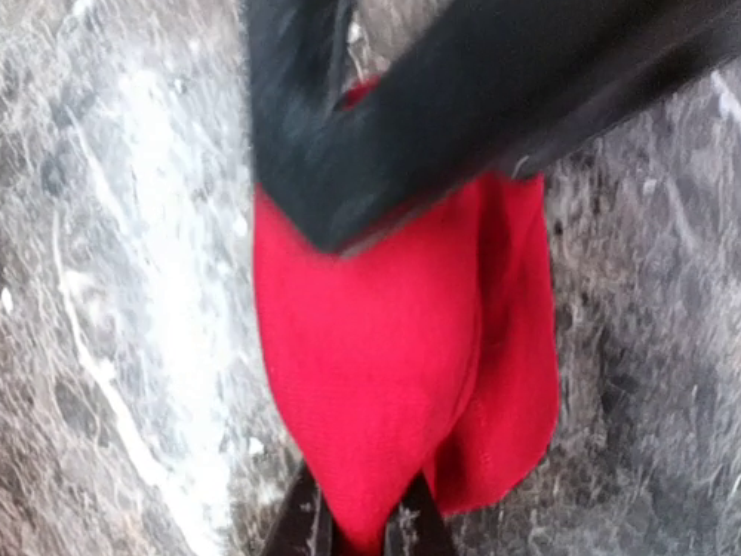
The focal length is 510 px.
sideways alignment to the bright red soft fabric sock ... 8 millimeters right
